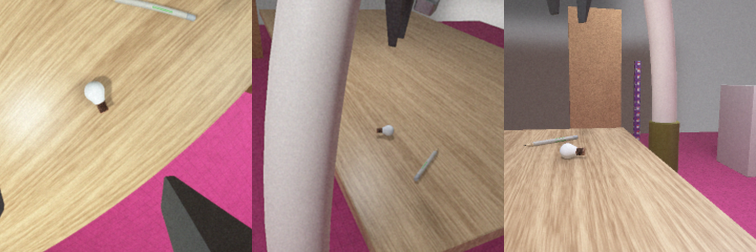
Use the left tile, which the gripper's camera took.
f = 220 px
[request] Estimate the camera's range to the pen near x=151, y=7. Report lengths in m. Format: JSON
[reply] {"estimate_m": 0.262}
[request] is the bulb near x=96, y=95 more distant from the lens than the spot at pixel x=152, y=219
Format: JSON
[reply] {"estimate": false}
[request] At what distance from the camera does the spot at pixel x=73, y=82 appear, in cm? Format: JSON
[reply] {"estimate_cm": 29.4}
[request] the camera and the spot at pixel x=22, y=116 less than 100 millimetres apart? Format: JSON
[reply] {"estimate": false}
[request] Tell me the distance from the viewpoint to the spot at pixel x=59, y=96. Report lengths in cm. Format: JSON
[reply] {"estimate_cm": 29.8}
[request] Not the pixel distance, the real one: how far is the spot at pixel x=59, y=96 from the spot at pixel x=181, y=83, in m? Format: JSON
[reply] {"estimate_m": 0.174}
